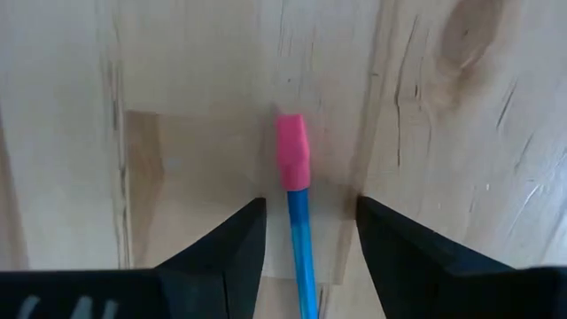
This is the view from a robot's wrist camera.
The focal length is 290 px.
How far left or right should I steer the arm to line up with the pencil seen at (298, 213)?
Maybe 7 mm to the left.
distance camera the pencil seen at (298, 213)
I'd estimate 104 mm.
